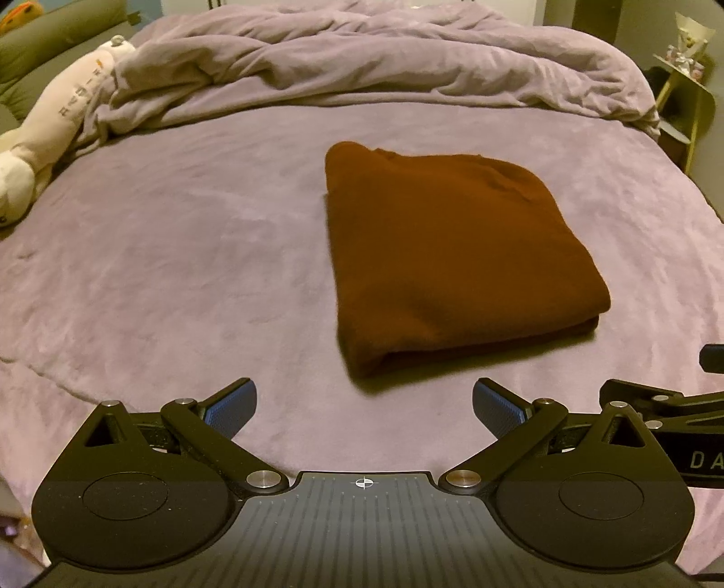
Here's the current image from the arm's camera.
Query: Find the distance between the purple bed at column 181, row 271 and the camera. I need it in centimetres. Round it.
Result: It's 31 cm away.
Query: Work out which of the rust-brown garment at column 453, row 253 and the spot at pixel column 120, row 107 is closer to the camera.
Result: The rust-brown garment at column 453, row 253 is nearer the lens.
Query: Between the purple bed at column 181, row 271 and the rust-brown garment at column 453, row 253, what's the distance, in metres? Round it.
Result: That's roughly 0.26 m.
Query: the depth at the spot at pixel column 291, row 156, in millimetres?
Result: Close to 430 mm.
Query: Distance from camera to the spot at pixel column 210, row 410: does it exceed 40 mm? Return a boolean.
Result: True
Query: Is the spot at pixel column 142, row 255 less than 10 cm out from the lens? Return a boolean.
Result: False
